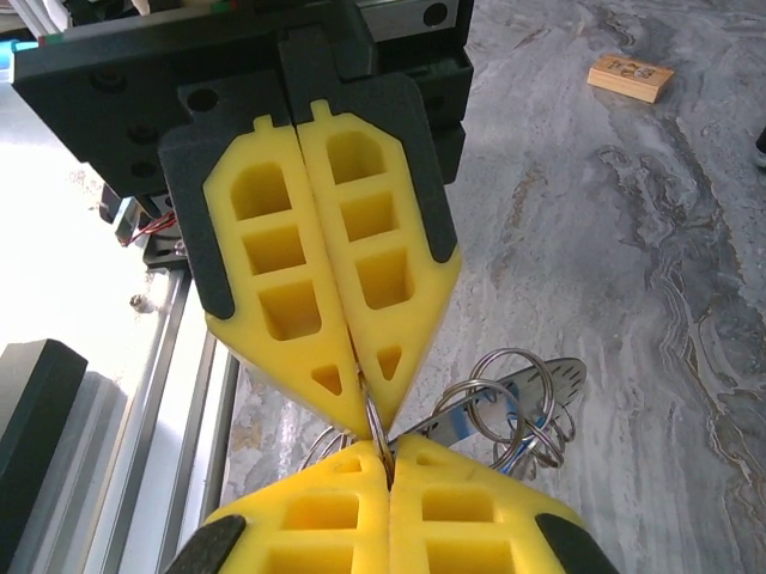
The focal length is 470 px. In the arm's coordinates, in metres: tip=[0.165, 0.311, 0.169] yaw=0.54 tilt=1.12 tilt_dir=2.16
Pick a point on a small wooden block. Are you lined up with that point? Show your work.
Small wooden block: pixel (634, 78)
Spot straight below the gripper: (427, 572)
Gap right in the picture ≈ 0.197 m
Gap up in the picture ≈ 0.341 m
Picture right, in the arm's axes = (cos(yaw), sin(yaw)) = (cos(0.54), sin(0.54)) = (0.858, 0.514)
Picture up, in the arm's axes = (-sin(yaw), cos(yaw)) = (-0.514, 0.858)
Move = gap right × picture right + gap up × picture up = 0.197 × (0.858, 0.514) + 0.341 × (-0.514, 0.858) = (-0.006, 0.394) m
New position = tip + move = (0.165, 0.311) + (-0.006, 0.394) = (0.159, 0.705) m
Length of the move = √((-0.006)² + 0.394²) = 0.394 m
Lined up (within 0.02 m)? 0.394 ≥ 0.02, so no
